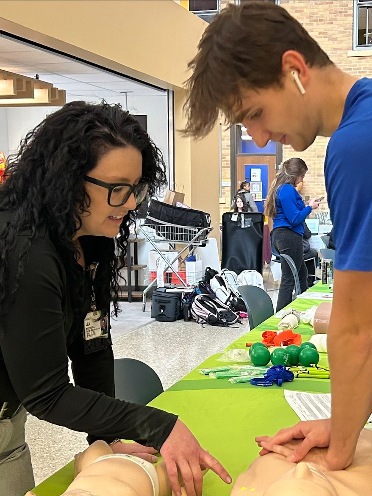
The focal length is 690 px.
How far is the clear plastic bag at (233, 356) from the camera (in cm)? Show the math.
Endpoints: (217, 359), (250, 359)
True size ≈ 12.8 cm
Size in the image = 250 − 217 = 33 px
Depth = focal length × true size / size in the image = 690 × 12.8 / 33 = 267.6 cm
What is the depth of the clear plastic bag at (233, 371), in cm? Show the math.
Endpoints: (199, 373), (268, 368)
True size ≈ 23.6 cm
Size in the image = √((268 − 199)² + (373 − 368)²) = 69 px
Depth = focal length × true size / size in the image = 690 × 23.6 / 69 = 236.0 cm
